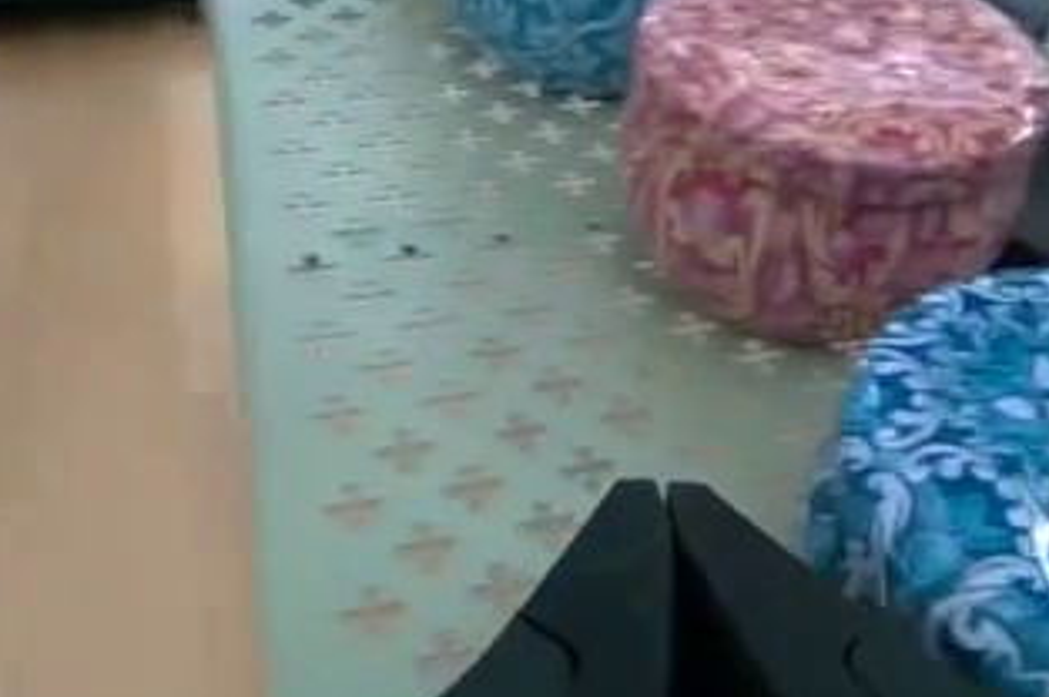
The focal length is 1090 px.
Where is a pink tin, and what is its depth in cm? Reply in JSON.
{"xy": [846, 95], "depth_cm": 14.5}
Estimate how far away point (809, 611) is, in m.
0.076
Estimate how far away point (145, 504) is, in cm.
30.0
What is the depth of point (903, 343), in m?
0.116
